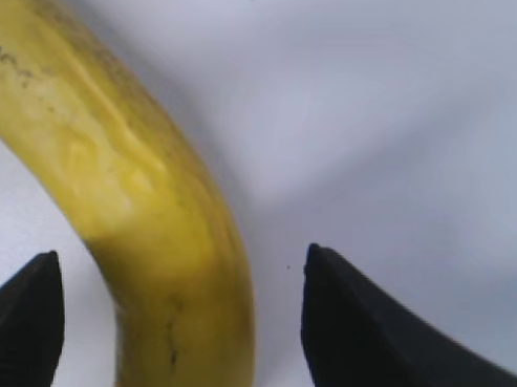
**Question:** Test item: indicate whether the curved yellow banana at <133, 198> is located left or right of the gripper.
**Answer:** Left.

